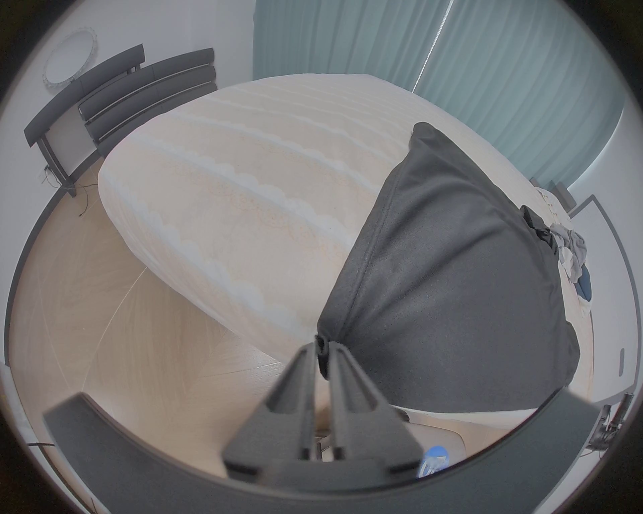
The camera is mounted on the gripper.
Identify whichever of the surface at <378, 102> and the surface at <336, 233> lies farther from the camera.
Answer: the surface at <378, 102>
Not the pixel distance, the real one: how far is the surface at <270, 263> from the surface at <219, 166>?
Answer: roughly 117 millimetres
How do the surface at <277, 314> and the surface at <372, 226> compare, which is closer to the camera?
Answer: the surface at <277, 314>
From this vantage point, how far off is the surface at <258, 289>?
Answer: roughly 108 millimetres
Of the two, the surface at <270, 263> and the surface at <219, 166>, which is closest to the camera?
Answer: the surface at <270, 263>
